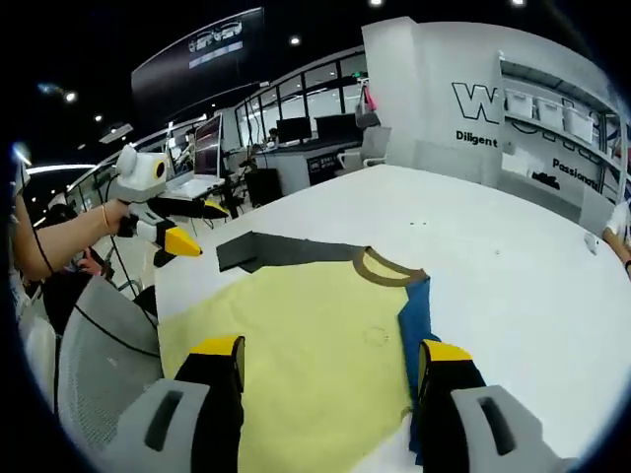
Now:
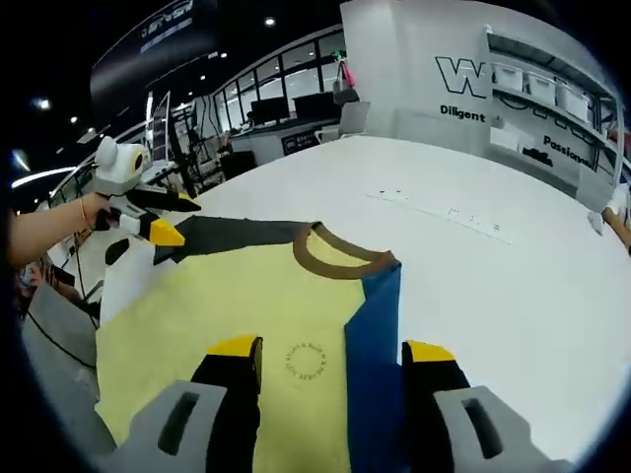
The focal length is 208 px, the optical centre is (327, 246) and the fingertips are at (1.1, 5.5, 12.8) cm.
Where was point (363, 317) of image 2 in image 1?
[408, 313]
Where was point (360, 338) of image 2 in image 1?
[408, 327]
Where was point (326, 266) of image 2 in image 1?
[379, 277]
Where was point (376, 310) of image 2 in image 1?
[416, 306]
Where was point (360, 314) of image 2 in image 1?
[405, 310]
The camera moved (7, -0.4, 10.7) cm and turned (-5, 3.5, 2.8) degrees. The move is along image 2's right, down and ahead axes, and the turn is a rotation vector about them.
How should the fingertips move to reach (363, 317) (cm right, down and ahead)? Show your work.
Same point in image 1: (408, 313)
Lens distortion: too large to triangulate
Depth by eye: about 17.8 cm
Right of the camera: about 3.2 cm
Down from the camera: about 6.4 cm
Offset = (right, down, depth) - fingertips = (3.2, 6.4, 17.8) - (1.1, 5.5, 12.8) = (2.1, 0.9, 5.0) cm
Is that point where the fingertips would close? no
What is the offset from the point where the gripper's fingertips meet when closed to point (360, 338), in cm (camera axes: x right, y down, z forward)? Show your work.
Same point in image 1: (408, 327)
Lens distortion: too large to triangulate
Depth by eye: about 16.2 cm
Right of the camera: about 2.8 cm
Down from the camera: about 7.7 cm
Offset = (right, down, depth) - fingertips = (2.8, 7.7, 16.2) - (1.1, 5.5, 12.8) = (1.7, 2.2, 3.4) cm
Is that point where the fingertips would close? no
